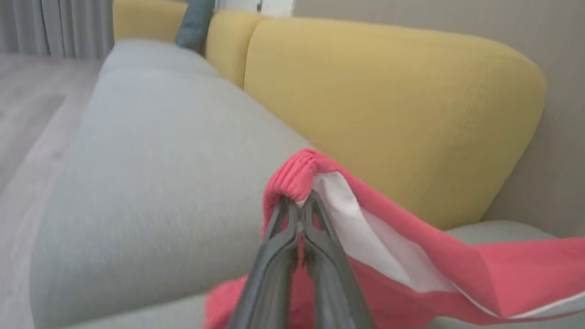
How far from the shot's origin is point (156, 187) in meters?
0.40

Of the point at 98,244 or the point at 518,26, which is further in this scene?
the point at 518,26

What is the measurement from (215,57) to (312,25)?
105.6 centimetres

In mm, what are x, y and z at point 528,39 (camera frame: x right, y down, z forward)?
(561, -298, 600)

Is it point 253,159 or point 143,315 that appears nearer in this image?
point 143,315

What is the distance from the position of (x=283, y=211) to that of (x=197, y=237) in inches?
12.01

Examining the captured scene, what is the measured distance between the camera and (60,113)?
4.690 ft

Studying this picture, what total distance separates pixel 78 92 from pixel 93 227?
6.481 ft

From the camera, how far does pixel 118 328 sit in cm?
21.7

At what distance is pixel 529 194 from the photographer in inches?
23.71

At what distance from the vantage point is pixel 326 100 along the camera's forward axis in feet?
2.49

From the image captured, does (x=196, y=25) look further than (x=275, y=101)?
Yes

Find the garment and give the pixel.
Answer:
(440, 277)

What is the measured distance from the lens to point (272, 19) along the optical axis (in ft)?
3.86

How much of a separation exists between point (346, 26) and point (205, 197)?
65.2cm

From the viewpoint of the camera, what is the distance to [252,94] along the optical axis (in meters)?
1.25

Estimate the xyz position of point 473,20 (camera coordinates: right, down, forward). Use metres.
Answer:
(0.498, -0.396, 0.710)

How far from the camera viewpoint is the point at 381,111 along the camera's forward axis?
0.59 m
